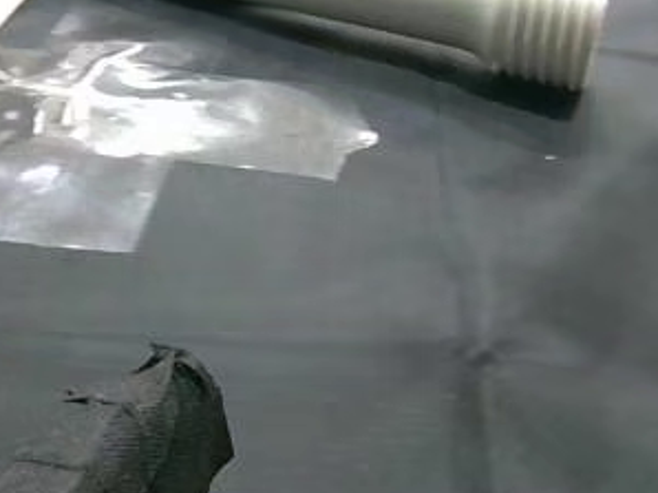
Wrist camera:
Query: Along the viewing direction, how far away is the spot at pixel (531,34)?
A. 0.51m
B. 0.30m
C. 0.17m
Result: B
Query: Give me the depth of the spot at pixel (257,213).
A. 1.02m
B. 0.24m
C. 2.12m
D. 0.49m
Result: B
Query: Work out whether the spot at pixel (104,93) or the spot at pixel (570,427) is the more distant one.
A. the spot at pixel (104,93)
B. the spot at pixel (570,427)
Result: A
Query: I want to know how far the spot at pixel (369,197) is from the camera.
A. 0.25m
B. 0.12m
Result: A
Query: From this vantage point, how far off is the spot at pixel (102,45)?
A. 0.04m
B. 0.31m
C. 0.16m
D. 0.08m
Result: B
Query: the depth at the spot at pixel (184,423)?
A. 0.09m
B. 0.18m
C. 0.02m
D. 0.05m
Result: A
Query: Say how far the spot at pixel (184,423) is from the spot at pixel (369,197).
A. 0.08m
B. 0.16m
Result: B
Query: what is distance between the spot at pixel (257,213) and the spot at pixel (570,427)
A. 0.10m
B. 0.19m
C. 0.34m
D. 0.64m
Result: A
